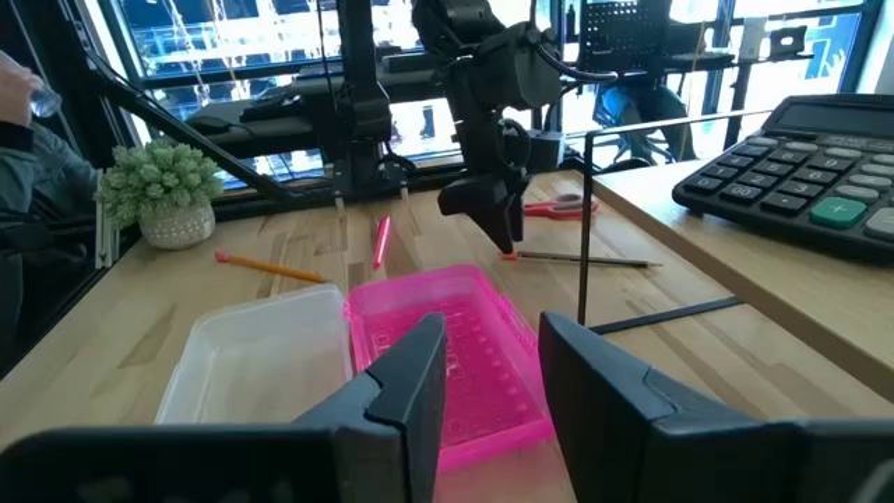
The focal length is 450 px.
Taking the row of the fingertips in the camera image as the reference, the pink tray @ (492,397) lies below it.
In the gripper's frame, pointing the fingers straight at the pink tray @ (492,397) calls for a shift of 19 mm right and 167 mm down.
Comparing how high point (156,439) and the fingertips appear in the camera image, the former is lower.
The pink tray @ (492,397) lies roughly 251 mm from the fingertips.
